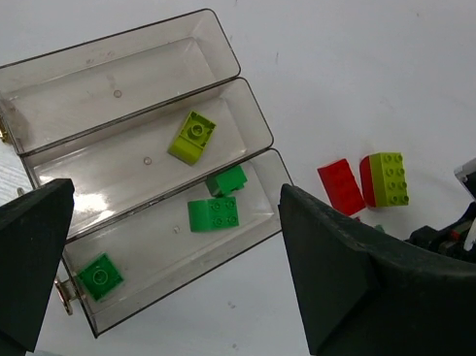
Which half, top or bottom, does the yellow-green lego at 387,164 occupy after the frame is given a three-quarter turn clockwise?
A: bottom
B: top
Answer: B
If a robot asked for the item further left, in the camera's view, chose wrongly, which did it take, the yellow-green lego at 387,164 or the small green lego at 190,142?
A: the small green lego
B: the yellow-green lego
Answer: B
